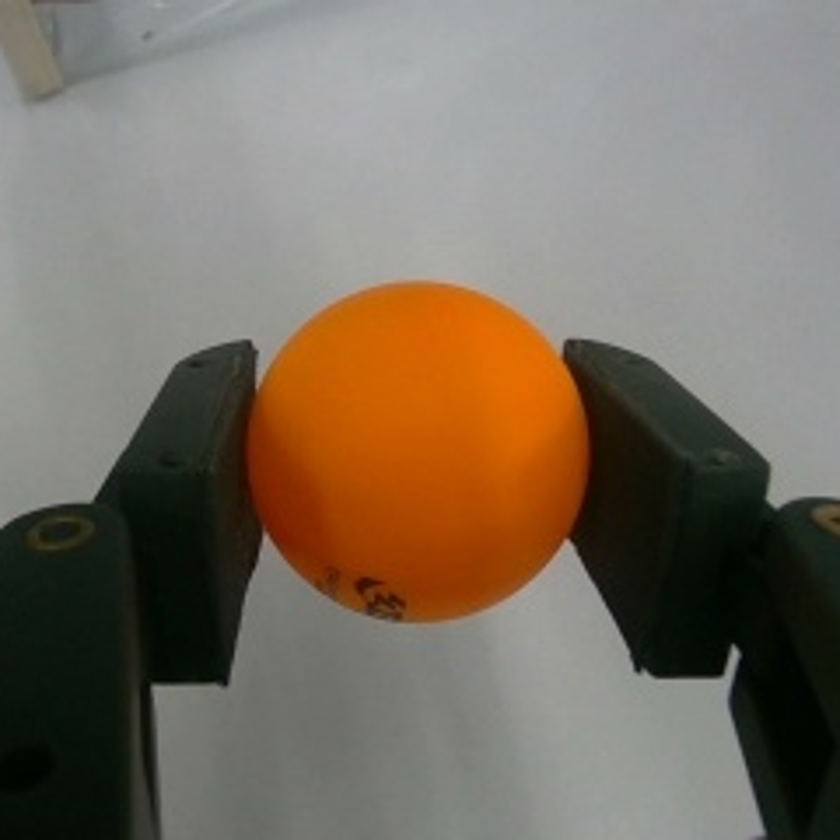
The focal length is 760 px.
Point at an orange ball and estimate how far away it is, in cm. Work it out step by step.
Location: (414, 421)
Edge pixels: (250, 451), (586, 451)
Span in the image = 586 − 250 = 336 px
True span ≈ 4.1 cm
Distance from the camera = focal length × true span ÷ span in the image = 760 × 4.1 ÷ 336 = 9.3 cm
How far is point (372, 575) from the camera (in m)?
0.090
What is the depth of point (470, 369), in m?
0.089
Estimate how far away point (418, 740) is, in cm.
17.2
